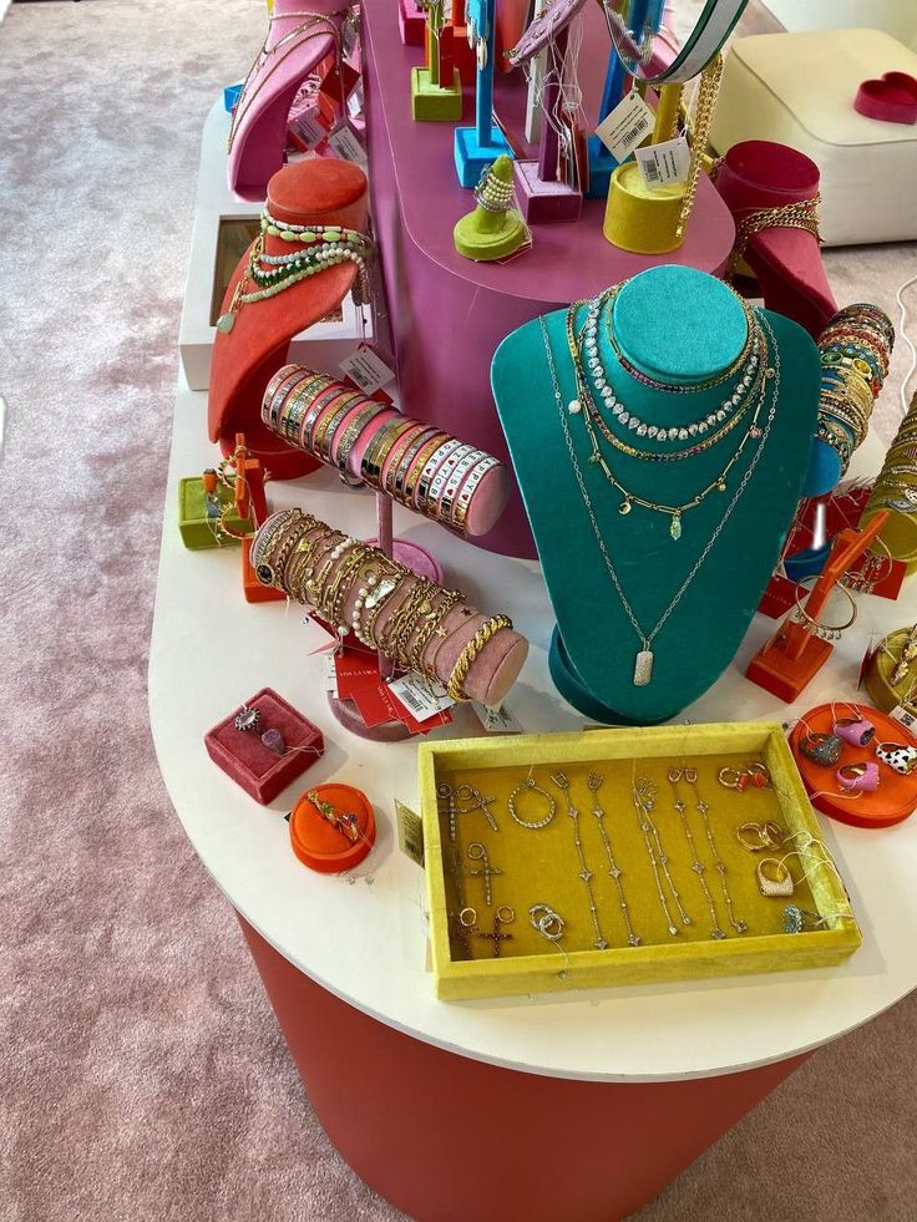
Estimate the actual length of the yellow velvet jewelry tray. 254 mm.
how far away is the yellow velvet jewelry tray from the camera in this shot 858 mm.
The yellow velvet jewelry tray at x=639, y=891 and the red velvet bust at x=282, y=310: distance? 474 mm.
